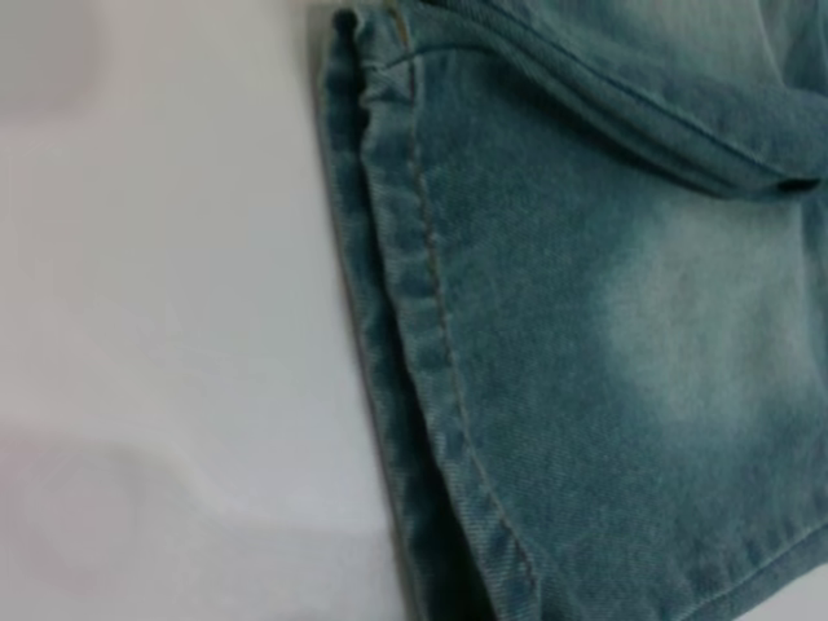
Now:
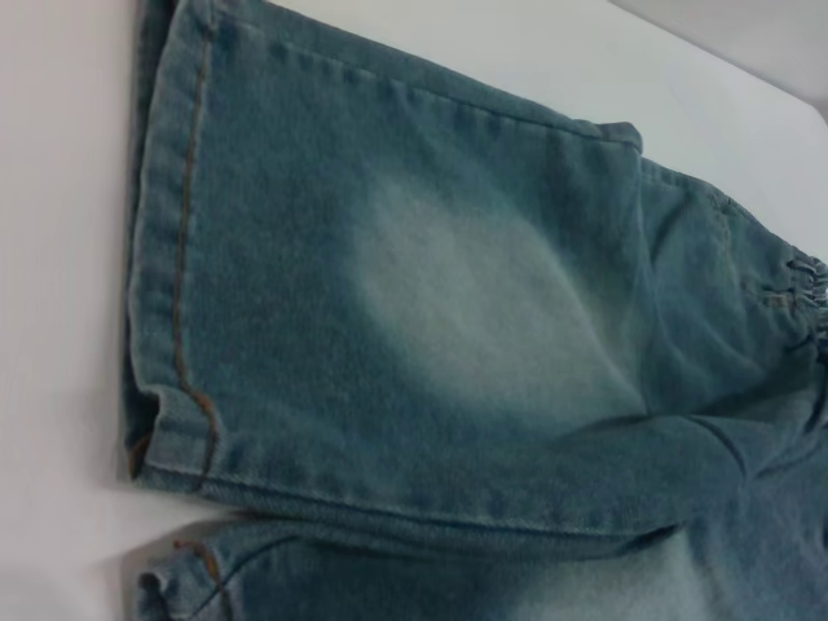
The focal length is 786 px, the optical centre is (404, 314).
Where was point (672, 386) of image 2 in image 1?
[813, 83]
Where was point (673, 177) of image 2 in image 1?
out of view
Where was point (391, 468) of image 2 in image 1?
[564, 28]
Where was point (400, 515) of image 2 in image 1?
[576, 63]
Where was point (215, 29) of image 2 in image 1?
out of view
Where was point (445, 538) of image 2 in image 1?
[614, 105]
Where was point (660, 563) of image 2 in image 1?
[780, 236]
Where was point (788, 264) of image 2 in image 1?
out of view
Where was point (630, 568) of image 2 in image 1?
[756, 228]
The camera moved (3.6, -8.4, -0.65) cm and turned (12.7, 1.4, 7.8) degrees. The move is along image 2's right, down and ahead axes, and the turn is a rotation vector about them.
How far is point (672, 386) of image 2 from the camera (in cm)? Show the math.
Match in image 1: (813, 83)
Lens distortion: small
Corrected for the turn = (813, 83) rotated by (-12.7, -1.4, -7.8) degrees = (750, 216)
Shift in y = 216 - 386 = -170 px
Pixels from centre = 216 - 314 = -98 px
Depth = (focal length * move down - pixels from centre * move ahead) / shift = (786 * (-8.4) - (-98) * (-0.65)) / (-170) = (-6602.4 - 63.7) / (-170) = -6666.1 / (-170) = 39.2 cm
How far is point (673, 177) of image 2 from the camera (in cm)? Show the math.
Match in image 1: out of view, so can't triangulate
Depth ~ 49.4 cm
